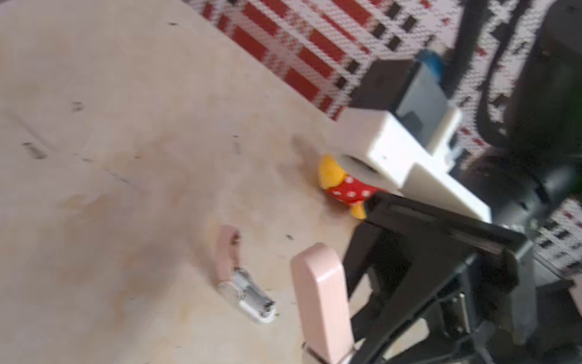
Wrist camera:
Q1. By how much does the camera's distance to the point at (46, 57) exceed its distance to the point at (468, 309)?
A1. 26.4 cm

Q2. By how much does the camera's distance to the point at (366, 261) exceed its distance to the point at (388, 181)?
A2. 4.3 cm

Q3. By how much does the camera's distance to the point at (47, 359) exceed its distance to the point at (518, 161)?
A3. 4.7 cm

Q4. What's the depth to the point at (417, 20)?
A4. 66.6 cm

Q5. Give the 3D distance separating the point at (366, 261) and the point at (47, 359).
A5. 25.6 cm

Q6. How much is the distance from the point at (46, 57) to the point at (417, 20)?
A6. 51.7 cm

